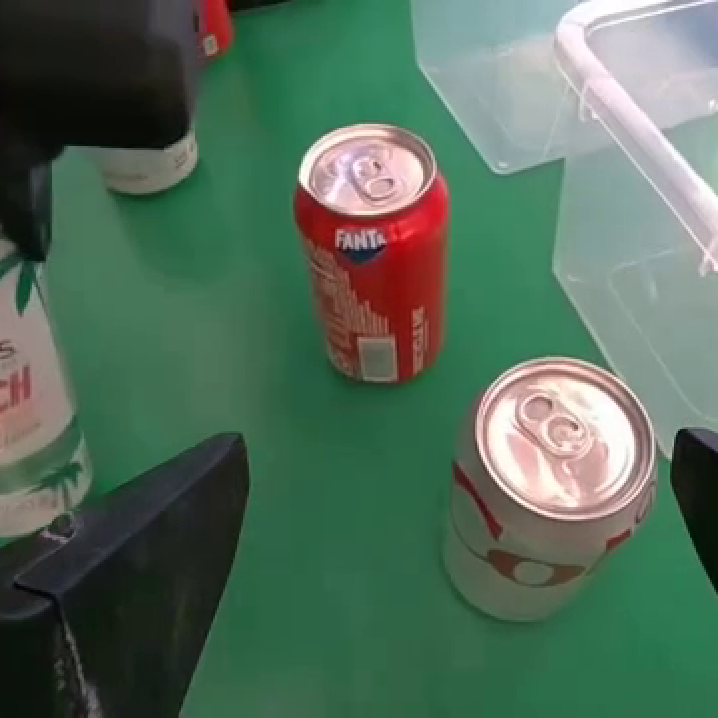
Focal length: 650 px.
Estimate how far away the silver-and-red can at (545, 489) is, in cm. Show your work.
True span ~ 6.1 cm
Edges: (452, 480), (650, 501)
Span in the image = sqrt((650 - 452)**2 + (501 - 480)**2) = 199 px
Depth = focal length * true span / span in the image = 650 * 6.1 / 199 = 19.9 cm
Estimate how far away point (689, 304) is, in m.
0.259
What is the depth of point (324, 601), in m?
0.289
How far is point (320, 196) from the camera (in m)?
0.253
